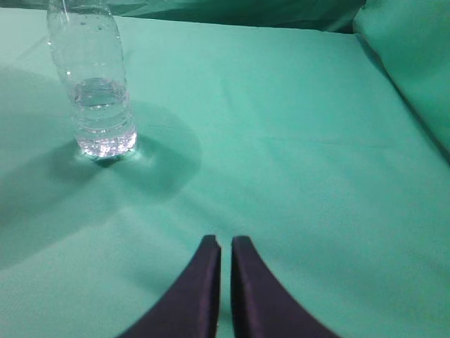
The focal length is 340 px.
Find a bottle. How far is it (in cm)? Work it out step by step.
Location: (93, 84)
Edge pixels: (62, 82), (125, 72)
Apparent span = √((125 − 62)² + (82 − 72)²) = 64 px
Actual span ≈ 5.3 cm
Distance = focal length × actual span / apparent span = 340 × 5.3 / 64 = 28.2 cm
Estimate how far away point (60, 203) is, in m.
0.300
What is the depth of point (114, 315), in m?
0.227
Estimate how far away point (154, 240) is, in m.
0.272
